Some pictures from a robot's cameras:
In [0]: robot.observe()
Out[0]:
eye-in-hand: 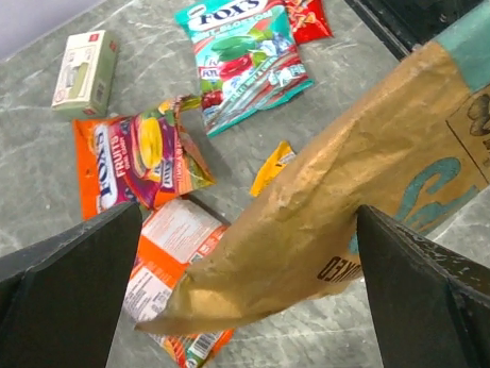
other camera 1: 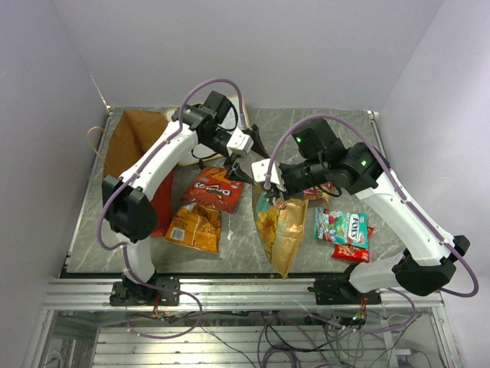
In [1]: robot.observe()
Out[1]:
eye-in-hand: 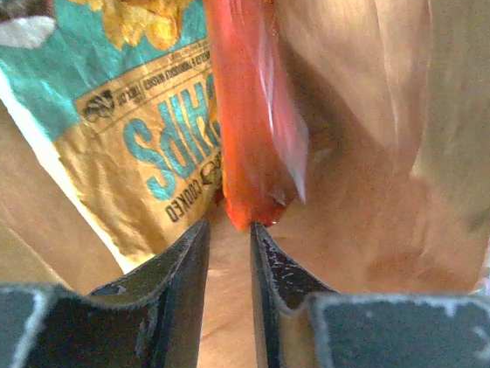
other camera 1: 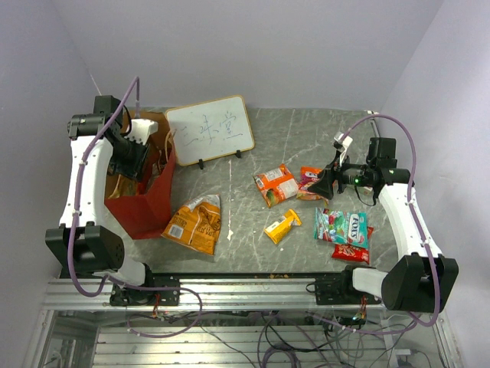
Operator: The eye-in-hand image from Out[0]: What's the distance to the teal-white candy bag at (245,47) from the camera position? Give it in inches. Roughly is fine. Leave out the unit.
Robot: 18
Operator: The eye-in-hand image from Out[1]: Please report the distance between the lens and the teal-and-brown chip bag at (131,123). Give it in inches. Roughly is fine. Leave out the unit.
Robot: 7
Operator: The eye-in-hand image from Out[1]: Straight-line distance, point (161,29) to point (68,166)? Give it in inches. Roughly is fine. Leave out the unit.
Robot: 4
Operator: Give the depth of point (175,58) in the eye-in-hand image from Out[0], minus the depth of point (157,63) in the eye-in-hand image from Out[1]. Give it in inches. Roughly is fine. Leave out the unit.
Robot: 13
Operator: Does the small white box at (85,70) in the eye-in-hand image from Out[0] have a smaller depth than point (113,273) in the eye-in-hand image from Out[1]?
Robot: No
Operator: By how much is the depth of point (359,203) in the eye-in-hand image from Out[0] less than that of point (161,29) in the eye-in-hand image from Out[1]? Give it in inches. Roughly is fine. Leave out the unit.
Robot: 3
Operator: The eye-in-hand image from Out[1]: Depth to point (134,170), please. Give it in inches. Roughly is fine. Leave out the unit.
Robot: 7
